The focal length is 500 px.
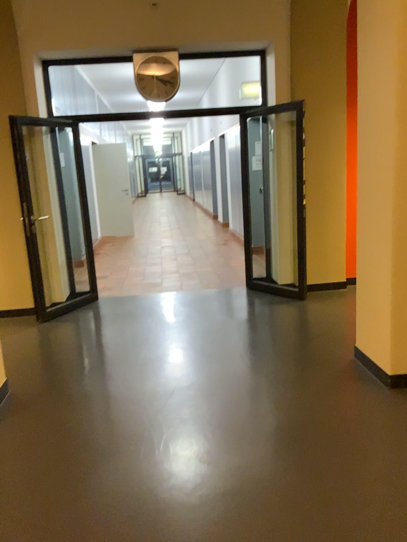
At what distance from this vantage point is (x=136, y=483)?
7.73ft

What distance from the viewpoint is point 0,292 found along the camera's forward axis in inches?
185

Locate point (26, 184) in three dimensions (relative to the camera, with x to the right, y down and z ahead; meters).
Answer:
(-1.70, -0.83, 4.82)

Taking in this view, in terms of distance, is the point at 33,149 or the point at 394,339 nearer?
the point at 394,339

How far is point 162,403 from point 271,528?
1275 mm

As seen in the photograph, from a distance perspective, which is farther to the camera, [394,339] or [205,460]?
[394,339]

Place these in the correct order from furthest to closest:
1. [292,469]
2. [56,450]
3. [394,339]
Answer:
[394,339] > [56,450] > [292,469]

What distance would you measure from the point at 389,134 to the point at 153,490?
7.44 feet

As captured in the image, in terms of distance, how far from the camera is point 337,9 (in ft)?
13.6

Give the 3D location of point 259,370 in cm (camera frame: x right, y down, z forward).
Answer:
(40, 71, 358)

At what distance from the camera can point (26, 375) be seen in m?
3.71

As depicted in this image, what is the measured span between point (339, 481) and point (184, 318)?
110 inches

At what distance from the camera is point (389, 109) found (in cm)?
284

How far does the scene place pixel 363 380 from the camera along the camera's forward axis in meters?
3.31

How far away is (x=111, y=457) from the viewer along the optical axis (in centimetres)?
258

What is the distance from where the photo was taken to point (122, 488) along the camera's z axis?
233 cm

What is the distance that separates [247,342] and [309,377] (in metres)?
0.84

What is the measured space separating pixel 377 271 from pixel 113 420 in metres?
1.84

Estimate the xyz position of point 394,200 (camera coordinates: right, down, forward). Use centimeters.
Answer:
(111, -41, 293)

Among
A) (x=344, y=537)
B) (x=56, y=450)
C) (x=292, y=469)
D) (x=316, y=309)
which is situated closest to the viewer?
(x=344, y=537)

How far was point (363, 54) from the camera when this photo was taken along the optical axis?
125 inches

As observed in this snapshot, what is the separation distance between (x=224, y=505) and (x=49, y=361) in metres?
2.25

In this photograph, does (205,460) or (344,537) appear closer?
(344,537)
